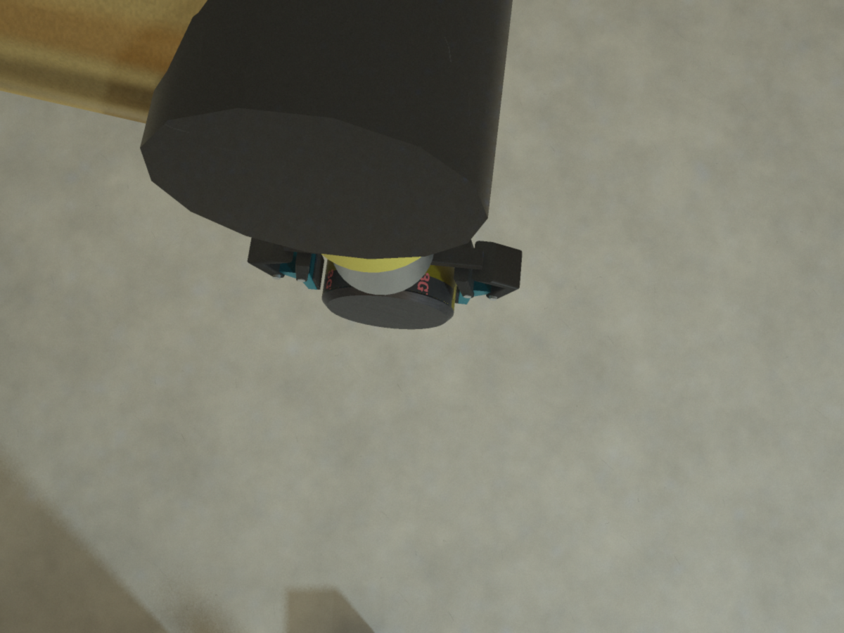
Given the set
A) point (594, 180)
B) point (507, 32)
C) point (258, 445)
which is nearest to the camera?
point (507, 32)

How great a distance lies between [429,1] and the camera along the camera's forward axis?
0.195 meters

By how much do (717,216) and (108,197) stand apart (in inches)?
25.69

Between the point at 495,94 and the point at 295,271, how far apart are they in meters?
0.249

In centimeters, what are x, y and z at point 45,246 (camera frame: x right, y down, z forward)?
(-40.0, -7.4, 81.0)

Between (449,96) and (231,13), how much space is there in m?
0.058

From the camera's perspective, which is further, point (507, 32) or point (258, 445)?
point (258, 445)

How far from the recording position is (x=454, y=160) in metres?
0.196

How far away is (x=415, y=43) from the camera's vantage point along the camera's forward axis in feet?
0.626

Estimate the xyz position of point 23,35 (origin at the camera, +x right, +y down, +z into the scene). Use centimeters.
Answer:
(-10.3, -7.3, 19.7)

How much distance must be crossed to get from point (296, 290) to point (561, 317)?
0.276 m

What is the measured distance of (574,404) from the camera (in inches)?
29.92

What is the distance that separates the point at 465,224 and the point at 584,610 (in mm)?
583

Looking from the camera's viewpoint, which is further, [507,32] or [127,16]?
[507,32]

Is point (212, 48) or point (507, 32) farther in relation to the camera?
point (507, 32)

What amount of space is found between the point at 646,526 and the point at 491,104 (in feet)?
1.989

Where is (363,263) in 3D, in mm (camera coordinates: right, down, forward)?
(-26, -23, 335)

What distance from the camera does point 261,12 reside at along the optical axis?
18.5 cm

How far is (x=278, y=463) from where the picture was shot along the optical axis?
748 mm

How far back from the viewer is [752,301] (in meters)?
0.786

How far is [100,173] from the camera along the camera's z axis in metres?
0.831

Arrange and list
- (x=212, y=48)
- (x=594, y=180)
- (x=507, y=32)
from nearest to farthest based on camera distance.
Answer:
(x=212, y=48) < (x=507, y=32) < (x=594, y=180)

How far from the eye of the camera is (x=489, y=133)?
0.713 ft
